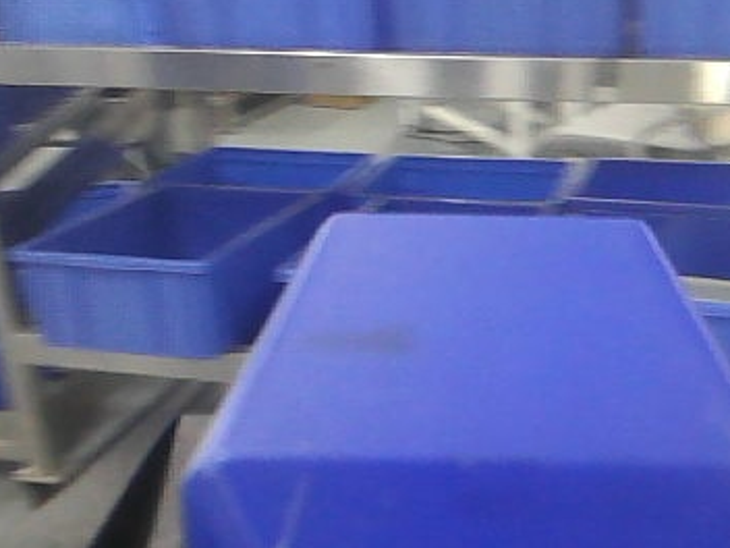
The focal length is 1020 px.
(1) The spot at (270, 422) vs the spot at (77, 59): is the first one nearer the camera?
A: No B: Yes
Solution: B
(2) Give me the depth of the spot at (548, 50).
A: 136.0 centimeters B: 52.8 centimeters C: 84.8 centimeters D: 218.3 centimeters
Solution: A
(3) Compute the depth of the spot at (587, 515) in camera coordinates.
A: 3.9 centimeters B: 7.4 centimeters C: 2.1 centimeters
Solution: B
(4) What distance separates the spot at (198, 439) from the camera?
A: 6.5 centimeters B: 10.3 centimeters
Solution: B
(5) i need the depth for the spot at (500, 50)
A: 88.3 centimeters B: 217.3 centimeters C: 56.3 centimeters D: 138.5 centimeters
Solution: D
(6) How far does the camera sit from the spot at (587, 326)?
A: 9.7 centimeters B: 40.4 centimeters C: 4.8 centimeters D: 19.8 centimeters
Solution: A
(7) Taking depth into account, what's the distance between the spot at (270, 422) and the spot at (548, 50)?
A: 134.0 centimeters B: 45.6 centimeters C: 78.2 centimeters
Solution: A
(8) Any idea how far the spot at (587, 515) is from the spot at (500, 50)?
A: 848.1 centimeters B: 136.0 centimeters C: 460.7 centimeters D: 250.3 centimeters
Solution: B
